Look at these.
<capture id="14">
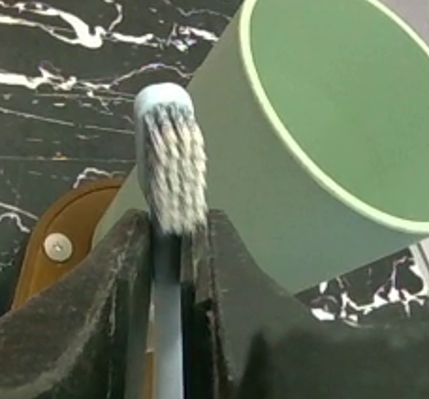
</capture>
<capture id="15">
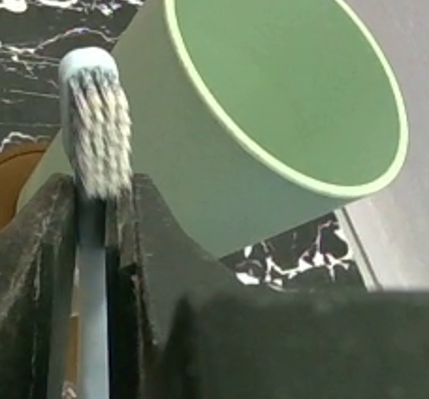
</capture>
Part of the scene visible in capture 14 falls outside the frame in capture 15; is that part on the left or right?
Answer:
left
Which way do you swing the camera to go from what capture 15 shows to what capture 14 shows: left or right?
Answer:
left
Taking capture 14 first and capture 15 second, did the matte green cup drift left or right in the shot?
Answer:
left
